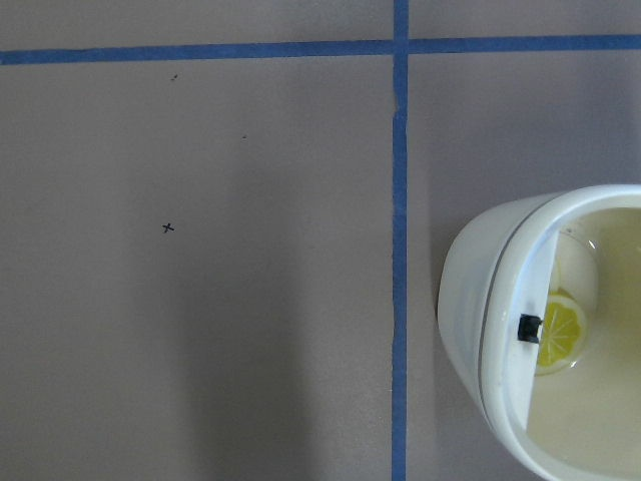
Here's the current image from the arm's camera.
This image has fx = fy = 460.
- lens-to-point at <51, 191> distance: 13.3 inches.
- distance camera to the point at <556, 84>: 12.7 inches.
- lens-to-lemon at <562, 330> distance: 12.7 inches.
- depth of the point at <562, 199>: 7.7 inches.
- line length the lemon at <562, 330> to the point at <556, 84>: 6.7 inches.
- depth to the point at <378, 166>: 12.9 inches.
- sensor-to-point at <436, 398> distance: 13.2 inches.
